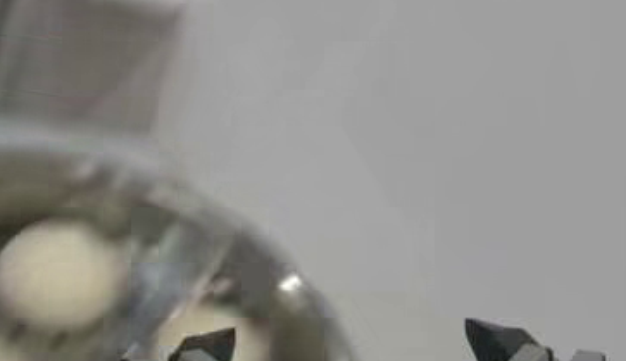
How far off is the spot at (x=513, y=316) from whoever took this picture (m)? 0.484m
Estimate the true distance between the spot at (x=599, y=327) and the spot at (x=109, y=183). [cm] 38.7cm
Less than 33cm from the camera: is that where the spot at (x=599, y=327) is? no
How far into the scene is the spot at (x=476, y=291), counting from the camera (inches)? 20.1in
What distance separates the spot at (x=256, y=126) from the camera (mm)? 747mm
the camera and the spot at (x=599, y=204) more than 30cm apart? yes
